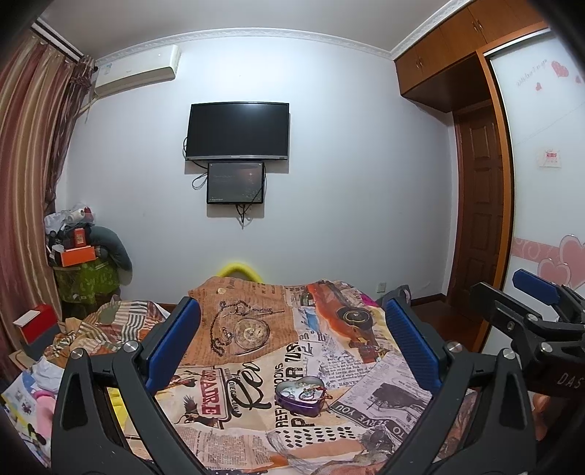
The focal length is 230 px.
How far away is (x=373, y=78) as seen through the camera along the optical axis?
61.86 inches

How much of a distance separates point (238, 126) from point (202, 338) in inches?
52.43

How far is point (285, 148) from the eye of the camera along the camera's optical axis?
1.483 meters

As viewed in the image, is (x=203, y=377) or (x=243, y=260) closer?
(x=203, y=377)

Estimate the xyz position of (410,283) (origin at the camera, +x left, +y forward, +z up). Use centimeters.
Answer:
(-112.0, 191.7, -45.8)

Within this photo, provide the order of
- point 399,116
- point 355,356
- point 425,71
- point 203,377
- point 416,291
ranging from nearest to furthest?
1. point 203,377
2. point 355,356
3. point 425,71
4. point 399,116
5. point 416,291

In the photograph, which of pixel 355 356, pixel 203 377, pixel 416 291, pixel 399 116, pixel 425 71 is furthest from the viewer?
pixel 416 291

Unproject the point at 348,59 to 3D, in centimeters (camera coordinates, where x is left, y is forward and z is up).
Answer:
(-49.1, 150.8, 157.0)

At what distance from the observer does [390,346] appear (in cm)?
67.1

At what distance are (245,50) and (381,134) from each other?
135.7 centimetres

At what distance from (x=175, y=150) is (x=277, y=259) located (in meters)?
1.121

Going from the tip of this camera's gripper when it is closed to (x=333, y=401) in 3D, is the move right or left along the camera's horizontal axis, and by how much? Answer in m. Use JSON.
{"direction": "right", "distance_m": 0.082}

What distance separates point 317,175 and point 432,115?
147.0 centimetres

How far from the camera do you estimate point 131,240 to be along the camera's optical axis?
4.653 ft

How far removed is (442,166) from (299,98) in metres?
1.521

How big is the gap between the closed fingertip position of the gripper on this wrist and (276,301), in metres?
0.821

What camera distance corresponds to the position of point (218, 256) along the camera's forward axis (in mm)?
1570

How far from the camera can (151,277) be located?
1489mm

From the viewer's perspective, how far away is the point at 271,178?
156.0 centimetres

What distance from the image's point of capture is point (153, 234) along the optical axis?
145.3 centimetres

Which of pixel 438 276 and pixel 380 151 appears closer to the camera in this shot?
pixel 380 151

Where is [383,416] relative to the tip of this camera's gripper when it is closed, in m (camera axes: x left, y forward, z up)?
(-0.165, 0.154, -0.296)

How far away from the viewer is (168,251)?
1.493m

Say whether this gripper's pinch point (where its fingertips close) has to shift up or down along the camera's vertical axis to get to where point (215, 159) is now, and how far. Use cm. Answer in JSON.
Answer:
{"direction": "up", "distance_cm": 56.0}

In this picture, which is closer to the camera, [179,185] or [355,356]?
[355,356]

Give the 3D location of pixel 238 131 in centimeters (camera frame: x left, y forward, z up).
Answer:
(37.9, 140.4, 71.7)

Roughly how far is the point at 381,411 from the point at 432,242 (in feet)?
6.569
